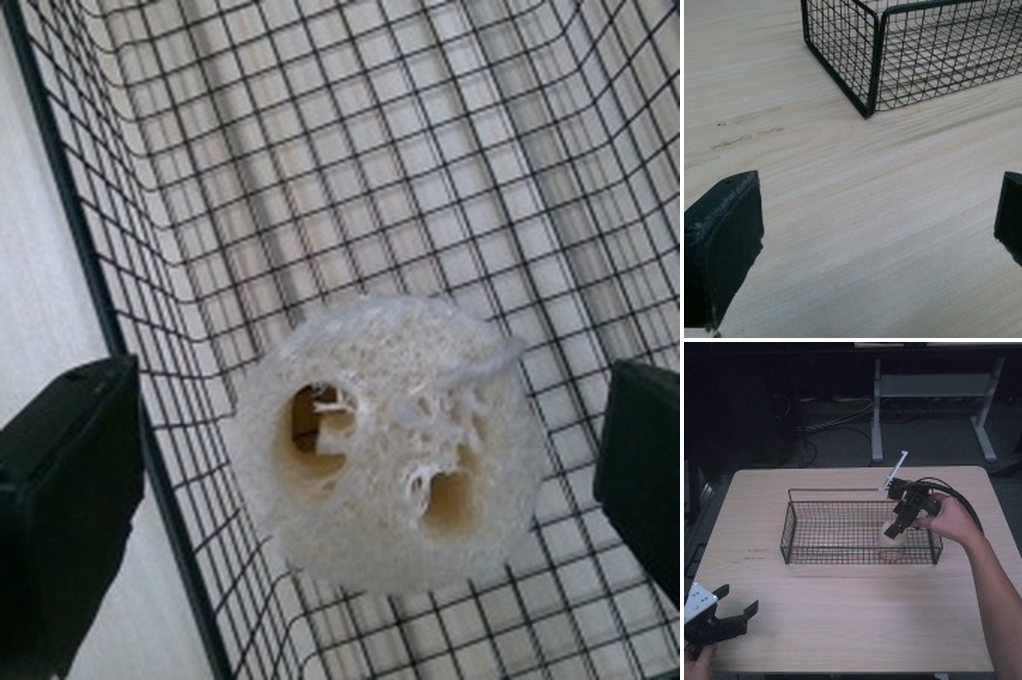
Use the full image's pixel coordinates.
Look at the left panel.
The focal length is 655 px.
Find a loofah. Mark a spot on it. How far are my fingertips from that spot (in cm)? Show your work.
Where the fingertips would meet: pixel (356, 396), depth ≈ 11.2 cm
Loofah: pixel (390, 443), depth ≈ 12.8 cm
Forward = object depth − fingertip depth = 12.8 − 11.2 = 1.6 cm
Right of the fingertips ≈ 0.8 cm
Down from the fingertips ≈ 1.1 cm
Straight-line distance = √(forward² + right² + down²) = √(1.6² + 0.8² + 1.1²) = 2.1 cm
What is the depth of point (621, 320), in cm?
20.6
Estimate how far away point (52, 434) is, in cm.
7.4
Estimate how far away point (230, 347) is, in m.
0.213
